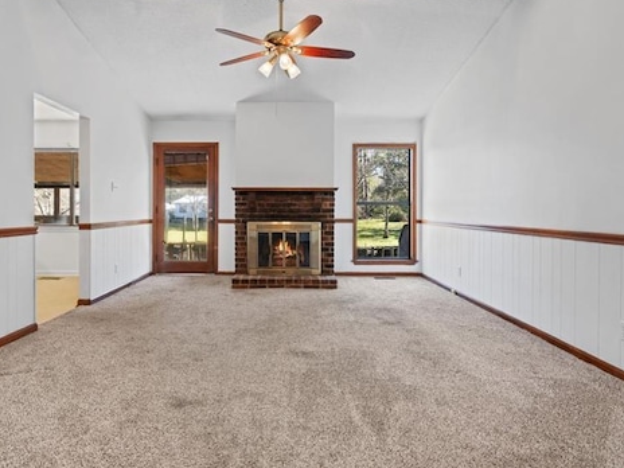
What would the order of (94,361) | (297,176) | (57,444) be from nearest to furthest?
(57,444) < (94,361) < (297,176)

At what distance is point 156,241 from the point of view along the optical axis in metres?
6.64

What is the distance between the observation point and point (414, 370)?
2657 mm

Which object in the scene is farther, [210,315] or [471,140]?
[471,140]

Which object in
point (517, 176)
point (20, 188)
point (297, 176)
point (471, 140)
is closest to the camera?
point (20, 188)

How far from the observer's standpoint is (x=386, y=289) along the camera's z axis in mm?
5511

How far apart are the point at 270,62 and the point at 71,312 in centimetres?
307

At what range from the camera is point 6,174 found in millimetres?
3064

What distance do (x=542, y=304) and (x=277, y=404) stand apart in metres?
2.39

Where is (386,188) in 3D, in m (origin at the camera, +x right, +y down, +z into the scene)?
(1.18, -0.73, 6.87)

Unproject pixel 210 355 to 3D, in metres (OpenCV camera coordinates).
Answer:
(-0.69, 0.82, 2.86)

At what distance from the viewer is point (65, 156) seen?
6.59 m

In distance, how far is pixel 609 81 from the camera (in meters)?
2.72

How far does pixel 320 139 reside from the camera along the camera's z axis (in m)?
5.92

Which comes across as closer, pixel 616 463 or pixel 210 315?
pixel 616 463

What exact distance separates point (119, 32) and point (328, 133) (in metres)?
2.88

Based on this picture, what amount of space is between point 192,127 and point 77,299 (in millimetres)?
3160

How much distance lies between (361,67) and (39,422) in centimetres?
465

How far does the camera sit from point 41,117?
6415 millimetres

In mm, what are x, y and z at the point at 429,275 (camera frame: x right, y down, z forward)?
(1707, 595, 6333)

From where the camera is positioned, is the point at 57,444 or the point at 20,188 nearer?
the point at 57,444

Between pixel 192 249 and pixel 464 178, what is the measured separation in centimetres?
416

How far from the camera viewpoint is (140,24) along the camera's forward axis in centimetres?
410
